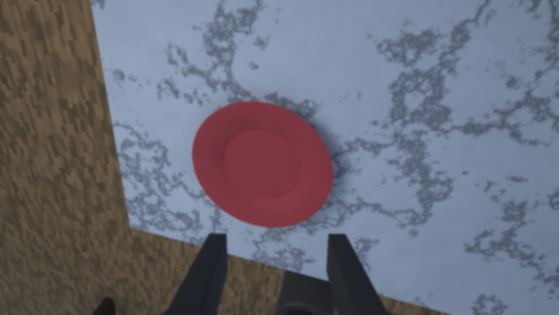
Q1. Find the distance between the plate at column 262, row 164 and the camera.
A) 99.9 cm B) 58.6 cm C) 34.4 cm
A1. C

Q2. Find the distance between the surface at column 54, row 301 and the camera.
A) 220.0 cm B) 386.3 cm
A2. A

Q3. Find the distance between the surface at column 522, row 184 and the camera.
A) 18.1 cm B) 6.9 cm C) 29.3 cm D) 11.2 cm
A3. C

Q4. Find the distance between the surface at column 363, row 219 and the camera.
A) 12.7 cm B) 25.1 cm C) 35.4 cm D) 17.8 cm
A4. C

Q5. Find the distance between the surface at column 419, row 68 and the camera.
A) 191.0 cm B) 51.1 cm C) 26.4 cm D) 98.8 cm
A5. C

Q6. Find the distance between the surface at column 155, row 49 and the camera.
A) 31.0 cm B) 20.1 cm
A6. A

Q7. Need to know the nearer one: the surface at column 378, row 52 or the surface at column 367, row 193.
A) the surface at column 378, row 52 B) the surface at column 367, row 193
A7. A

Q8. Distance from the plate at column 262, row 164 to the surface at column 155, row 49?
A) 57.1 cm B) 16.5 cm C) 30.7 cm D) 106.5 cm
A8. B

